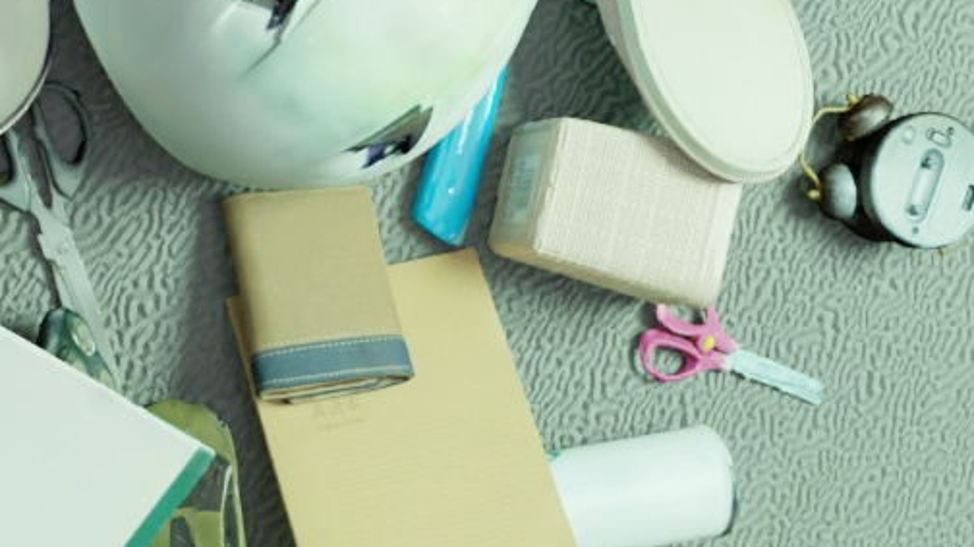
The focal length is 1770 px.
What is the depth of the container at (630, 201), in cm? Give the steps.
Opposite edges: (499, 178), (732, 236)
True size ≈ 13.5 cm
Size in pixels = √((732 − 499)² + (236 − 178)²) = 240 px
Depth = focal length × true size / size in pixels = 1770 × 13.5 / 240 = 99.6 cm
